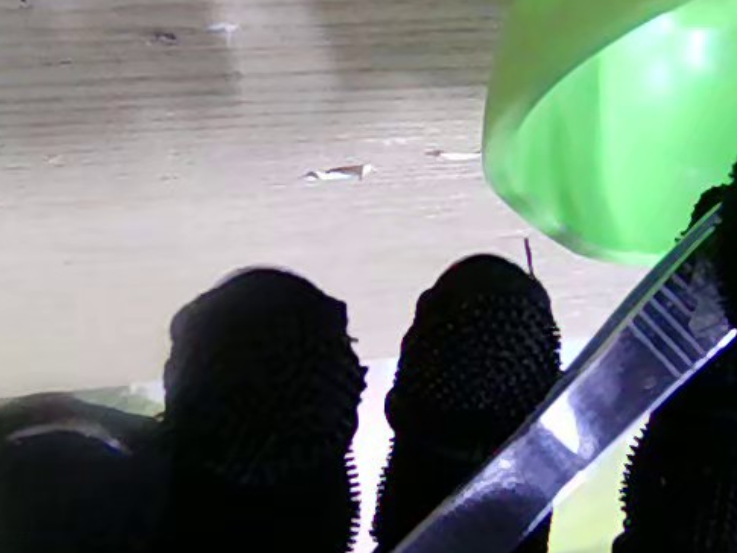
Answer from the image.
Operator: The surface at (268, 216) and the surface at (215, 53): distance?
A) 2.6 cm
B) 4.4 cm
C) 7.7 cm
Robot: C) 7.7 cm
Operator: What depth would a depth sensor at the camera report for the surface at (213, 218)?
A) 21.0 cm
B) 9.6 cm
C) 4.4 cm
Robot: A) 21.0 cm
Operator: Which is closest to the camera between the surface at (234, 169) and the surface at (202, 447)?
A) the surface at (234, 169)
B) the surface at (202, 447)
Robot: B) the surface at (202, 447)
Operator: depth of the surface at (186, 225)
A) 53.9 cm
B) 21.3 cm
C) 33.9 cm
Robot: B) 21.3 cm
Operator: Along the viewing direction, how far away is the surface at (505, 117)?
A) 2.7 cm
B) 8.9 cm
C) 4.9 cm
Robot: B) 8.9 cm
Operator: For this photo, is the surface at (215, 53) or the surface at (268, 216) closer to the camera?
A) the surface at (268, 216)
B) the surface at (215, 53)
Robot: B) the surface at (215, 53)
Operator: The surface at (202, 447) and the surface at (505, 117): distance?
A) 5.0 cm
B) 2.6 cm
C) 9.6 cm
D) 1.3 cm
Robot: A) 5.0 cm
